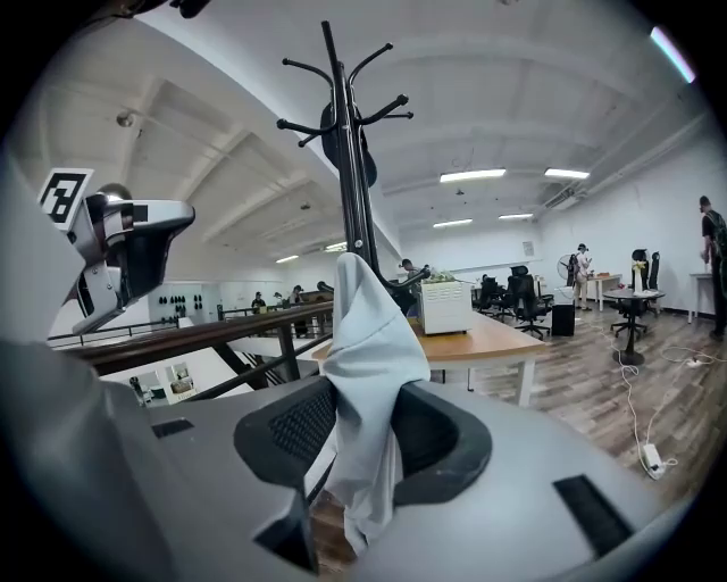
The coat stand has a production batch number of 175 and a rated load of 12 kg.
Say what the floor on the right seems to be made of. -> Wood or wood-look planks.
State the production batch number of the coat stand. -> 175
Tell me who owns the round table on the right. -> The photo can't show who owns the round table.
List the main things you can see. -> I can see a black coat stand, a draped pale cloth, office chairs, desks, a white box-like cabinet, a railing, a power strip with cables and several people.
Estimate the true distance between the spot at pixel 410,205 and the coat rack at 351,182. Answer in metres. -> 4.88 m
